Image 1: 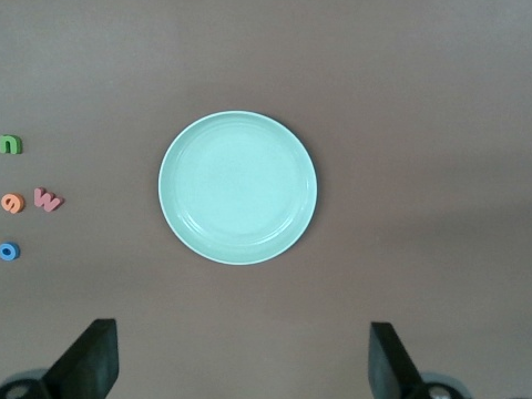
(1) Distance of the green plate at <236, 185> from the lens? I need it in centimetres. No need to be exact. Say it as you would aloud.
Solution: Fifty-six centimetres
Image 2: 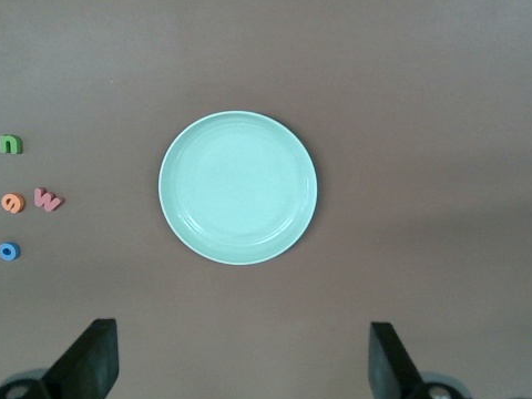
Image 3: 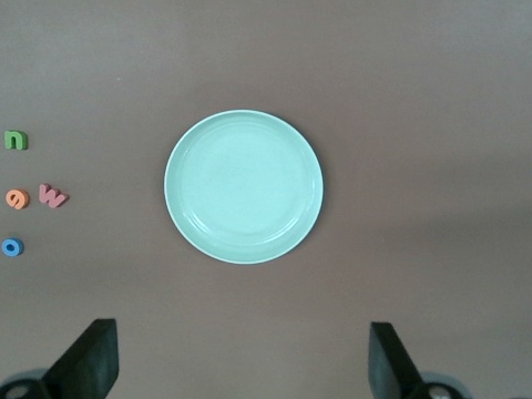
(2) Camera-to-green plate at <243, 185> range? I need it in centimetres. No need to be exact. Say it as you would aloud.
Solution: Fifty-six centimetres
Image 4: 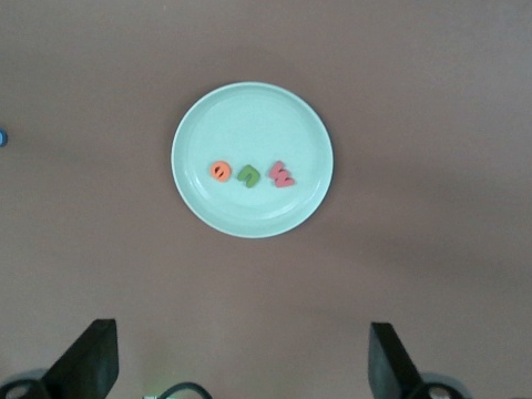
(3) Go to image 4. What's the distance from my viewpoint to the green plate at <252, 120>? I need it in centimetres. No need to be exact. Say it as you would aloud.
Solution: Fifty-three centimetres
